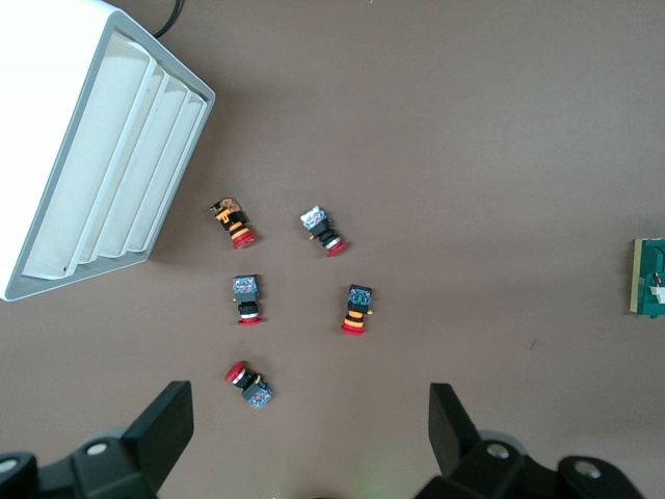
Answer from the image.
what is distance of the spot at pixel (605, 378) to the camera 67.6 cm.
Let me check the distance from the spot at pixel (605, 378) to the spot at pixel (88, 388). 87.4 cm.
Where along the depth axis is the spot at pixel (88, 388), counting from the camera? 67.5 cm.
Guess how far the spot at pixel (295, 227) is from the lens. 64.1 cm.
Quick one: depth of the spot at pixel (204, 261)? 64.8 cm.
